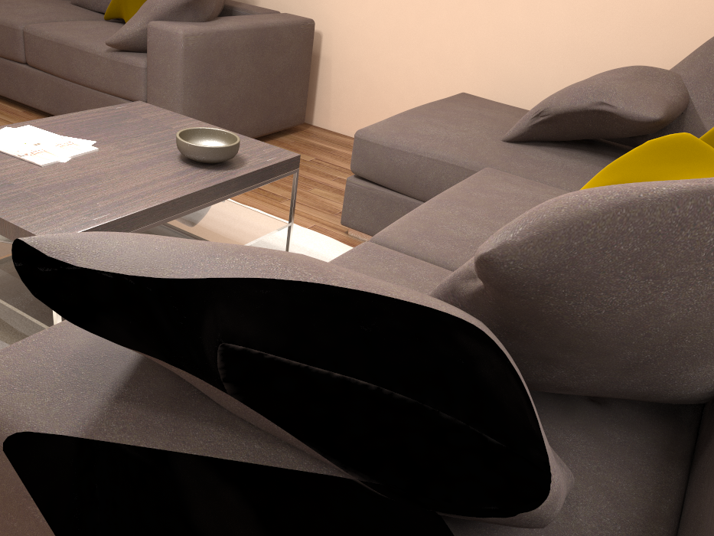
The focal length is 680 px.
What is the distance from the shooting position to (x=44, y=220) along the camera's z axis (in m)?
1.81

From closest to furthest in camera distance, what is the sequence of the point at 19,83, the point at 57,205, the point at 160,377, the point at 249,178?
the point at 160,377 < the point at 57,205 < the point at 249,178 < the point at 19,83

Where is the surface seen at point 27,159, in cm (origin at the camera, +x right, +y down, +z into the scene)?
(-105, -35, 215)

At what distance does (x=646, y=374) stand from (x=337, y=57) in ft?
12.9

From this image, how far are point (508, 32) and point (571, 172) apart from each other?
158 centimetres

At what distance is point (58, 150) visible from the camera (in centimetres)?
226

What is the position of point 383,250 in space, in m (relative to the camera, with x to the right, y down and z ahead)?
(0.07, -0.05, 1.96)

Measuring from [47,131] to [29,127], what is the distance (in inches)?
2.5

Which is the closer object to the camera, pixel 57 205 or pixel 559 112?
pixel 57 205

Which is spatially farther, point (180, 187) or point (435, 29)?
point (435, 29)

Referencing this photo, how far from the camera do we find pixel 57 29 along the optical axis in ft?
13.2

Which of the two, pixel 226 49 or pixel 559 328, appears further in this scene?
pixel 226 49

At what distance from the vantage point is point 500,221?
7.25 feet

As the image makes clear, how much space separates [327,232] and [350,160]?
1156 mm

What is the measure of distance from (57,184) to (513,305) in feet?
5.06

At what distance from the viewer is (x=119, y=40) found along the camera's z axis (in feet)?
12.0

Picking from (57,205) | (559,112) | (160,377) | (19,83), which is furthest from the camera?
(19,83)

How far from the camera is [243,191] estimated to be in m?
2.35

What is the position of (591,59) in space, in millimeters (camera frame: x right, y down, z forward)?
(1326, -1177, 3867)

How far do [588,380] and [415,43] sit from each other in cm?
359

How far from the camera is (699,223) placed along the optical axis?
3.08ft

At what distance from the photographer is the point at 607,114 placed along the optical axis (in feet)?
9.13

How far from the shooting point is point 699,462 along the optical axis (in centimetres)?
130
